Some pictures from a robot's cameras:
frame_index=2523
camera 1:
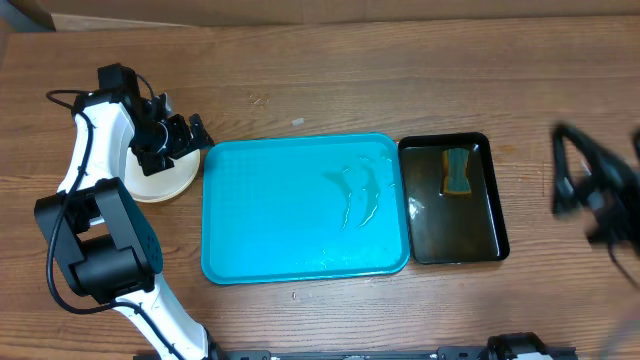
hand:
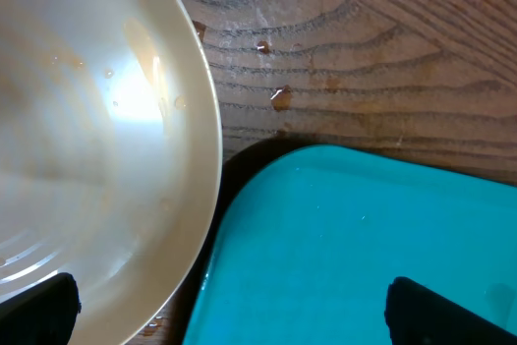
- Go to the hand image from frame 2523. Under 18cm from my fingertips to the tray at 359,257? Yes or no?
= Yes.
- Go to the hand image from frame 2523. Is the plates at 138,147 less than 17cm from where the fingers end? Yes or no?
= Yes.
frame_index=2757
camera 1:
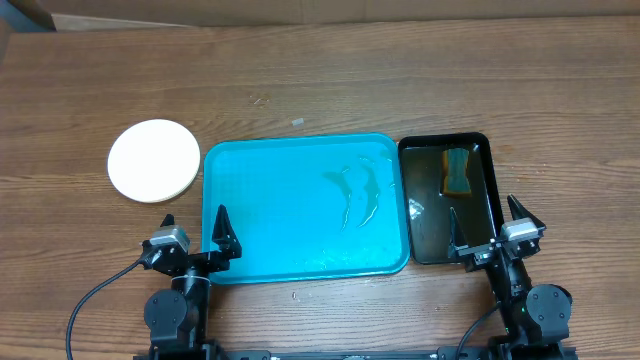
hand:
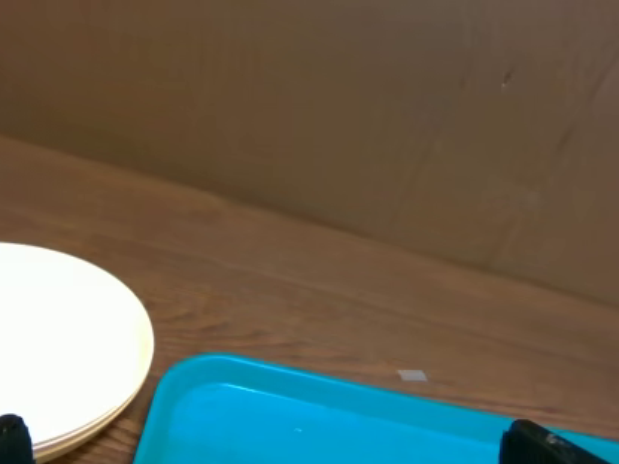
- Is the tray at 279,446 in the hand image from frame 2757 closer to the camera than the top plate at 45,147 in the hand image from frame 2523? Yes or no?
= No.
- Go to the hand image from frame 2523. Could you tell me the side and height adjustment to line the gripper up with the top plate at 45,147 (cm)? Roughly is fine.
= 7 to the left, 3 up
